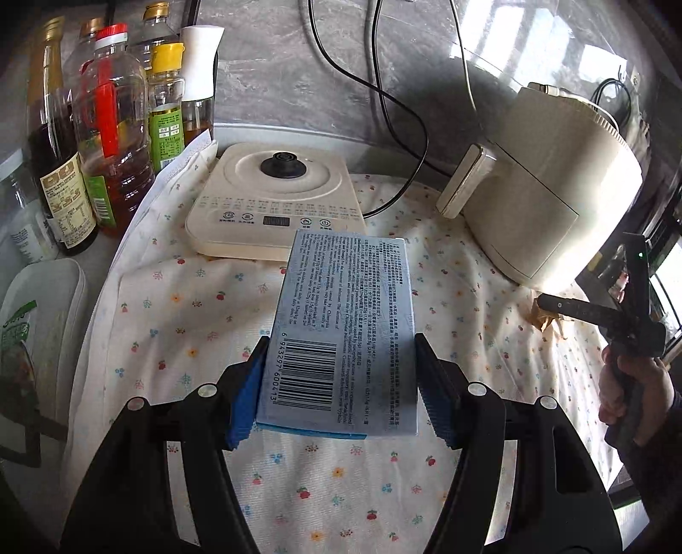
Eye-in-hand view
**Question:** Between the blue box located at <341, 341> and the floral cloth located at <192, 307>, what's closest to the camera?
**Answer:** blue box

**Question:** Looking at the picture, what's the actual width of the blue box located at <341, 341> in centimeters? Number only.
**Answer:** 6.2

